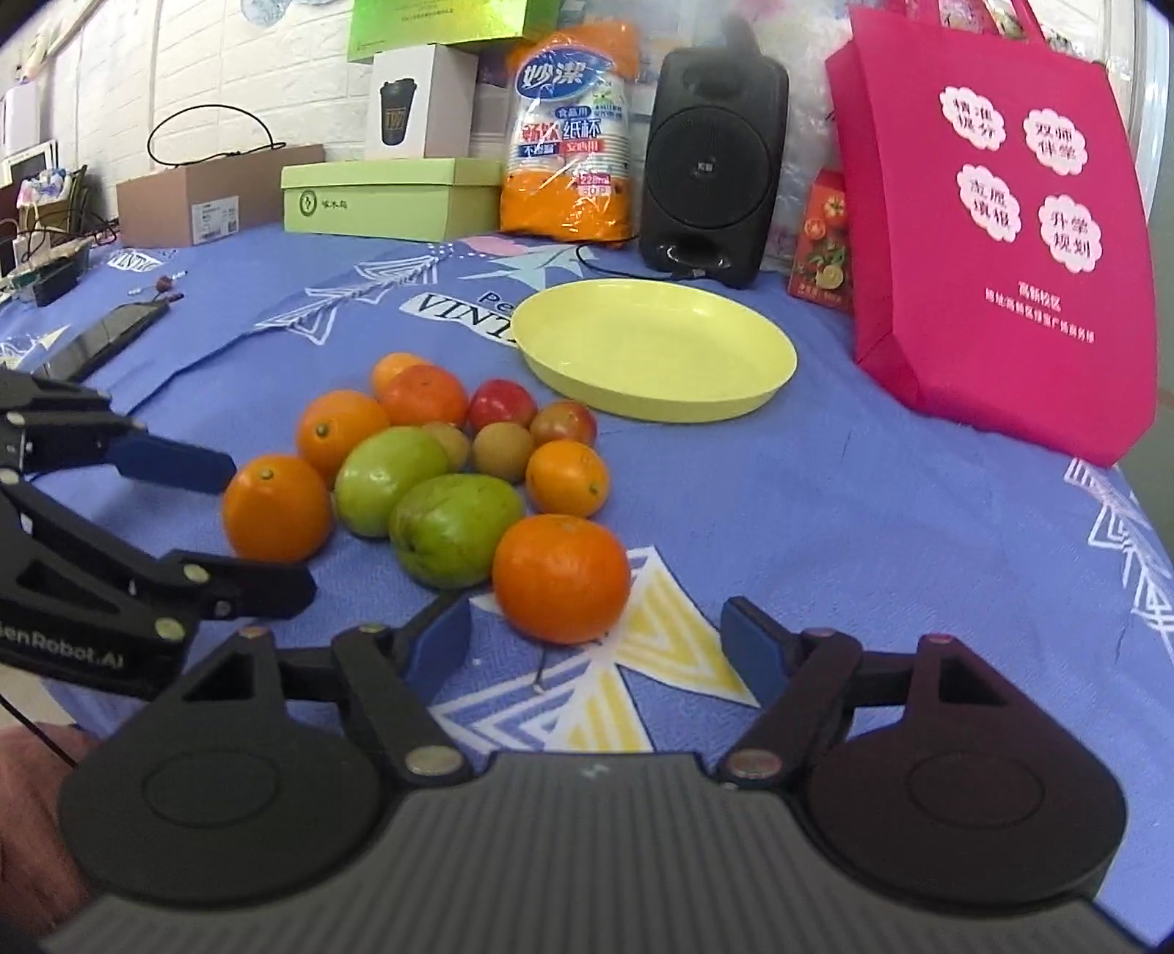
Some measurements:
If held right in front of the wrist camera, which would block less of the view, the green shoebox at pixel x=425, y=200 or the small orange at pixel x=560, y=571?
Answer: the small orange
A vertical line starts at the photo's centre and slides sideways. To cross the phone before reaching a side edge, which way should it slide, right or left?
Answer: left
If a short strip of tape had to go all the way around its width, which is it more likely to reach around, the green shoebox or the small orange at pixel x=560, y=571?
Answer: the small orange
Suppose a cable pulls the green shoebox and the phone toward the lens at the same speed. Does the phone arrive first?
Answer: yes
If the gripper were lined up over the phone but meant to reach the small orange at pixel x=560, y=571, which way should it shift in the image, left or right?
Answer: right
